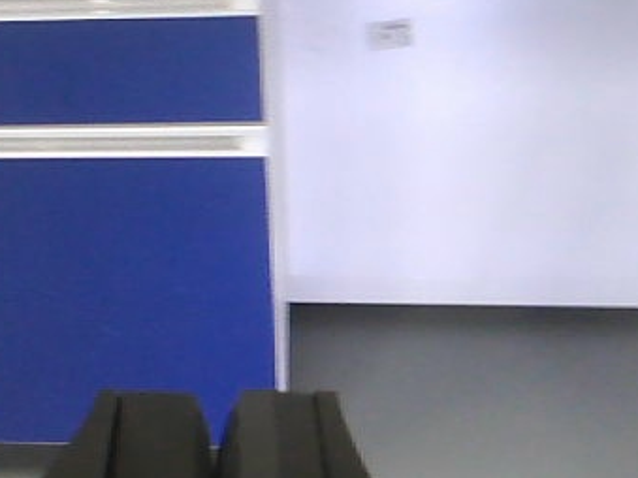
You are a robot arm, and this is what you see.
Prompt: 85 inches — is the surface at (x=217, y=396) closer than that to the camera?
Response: Yes.

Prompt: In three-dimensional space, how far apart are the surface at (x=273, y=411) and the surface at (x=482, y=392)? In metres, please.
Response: 1.350

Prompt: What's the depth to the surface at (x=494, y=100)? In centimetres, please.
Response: 122.1

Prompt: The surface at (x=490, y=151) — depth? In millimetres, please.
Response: 1273

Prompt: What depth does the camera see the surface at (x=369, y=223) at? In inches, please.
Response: 53.8

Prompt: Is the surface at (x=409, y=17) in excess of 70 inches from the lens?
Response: No.

